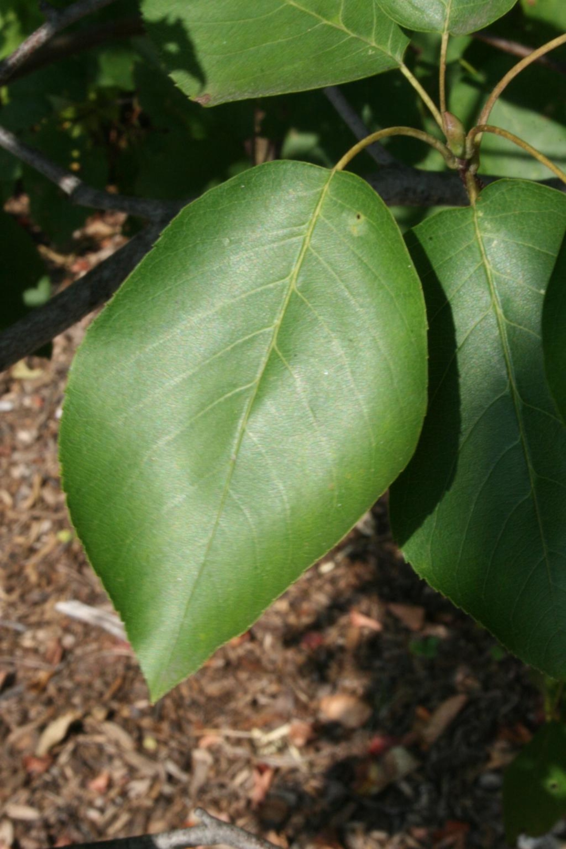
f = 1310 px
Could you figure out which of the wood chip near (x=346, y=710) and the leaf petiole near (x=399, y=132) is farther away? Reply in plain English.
Between the wood chip near (x=346, y=710) and the leaf petiole near (x=399, y=132), the greater distance from the camera belongs to the wood chip.

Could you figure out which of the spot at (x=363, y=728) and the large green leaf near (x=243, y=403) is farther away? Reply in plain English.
Between the spot at (x=363, y=728) and the large green leaf near (x=243, y=403), the greater distance from the camera belongs to the spot at (x=363, y=728).

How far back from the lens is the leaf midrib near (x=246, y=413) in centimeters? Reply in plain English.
The camera sees the leaf midrib near (x=246, y=413) at a depth of 26.8 centimeters.

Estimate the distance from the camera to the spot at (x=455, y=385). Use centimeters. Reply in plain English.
The estimated depth of the spot at (x=455, y=385) from the camera is 28.4 centimeters.

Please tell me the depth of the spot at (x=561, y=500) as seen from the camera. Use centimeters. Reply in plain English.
The distance from the camera to the spot at (x=561, y=500) is 28.1 centimeters.

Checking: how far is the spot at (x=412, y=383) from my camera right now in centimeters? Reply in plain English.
Looking through the camera, the spot at (x=412, y=383) is about 26.6 centimeters away.

